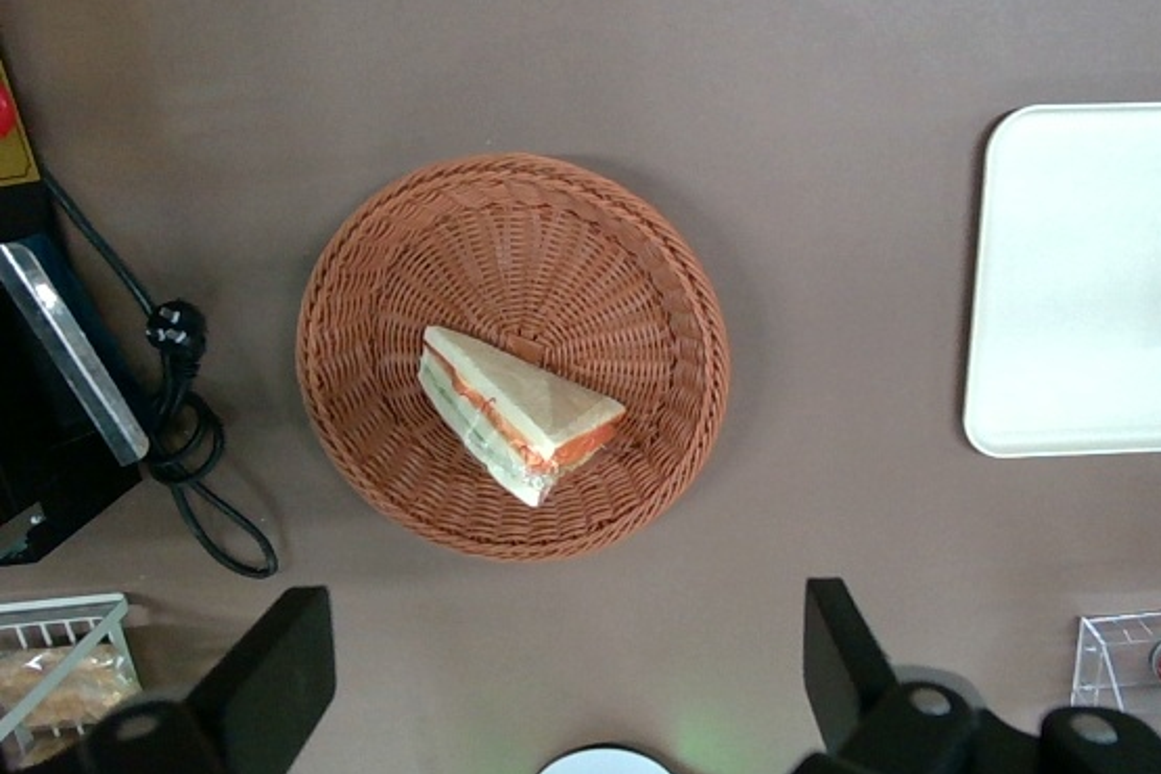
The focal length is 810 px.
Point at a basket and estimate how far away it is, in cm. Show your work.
Location: (398, 252)
Edges: (304, 399), (723, 316)
Size in pixels = √((723 − 304)² + (399 − 316)²) = 427 px
True size ≈ 29.2 cm
Distance = focal length × true size / size in pixels = 810 × 29.2 / 427 = 55.4 cm
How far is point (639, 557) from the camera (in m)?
0.66
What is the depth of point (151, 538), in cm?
64.3
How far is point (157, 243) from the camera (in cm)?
57.3
